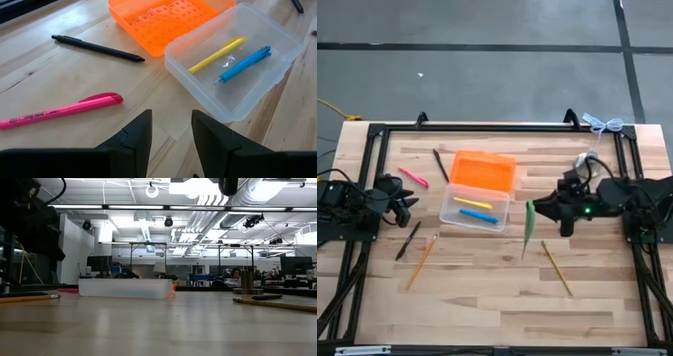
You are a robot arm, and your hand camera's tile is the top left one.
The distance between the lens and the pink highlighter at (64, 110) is 18.6 cm.
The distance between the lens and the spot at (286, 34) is 27.5 cm.
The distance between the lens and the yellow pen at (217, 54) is 26.2 cm.
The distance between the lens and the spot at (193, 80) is 20.5 cm.
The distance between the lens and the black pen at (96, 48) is 24.0 cm.
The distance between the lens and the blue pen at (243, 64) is 25.5 cm.
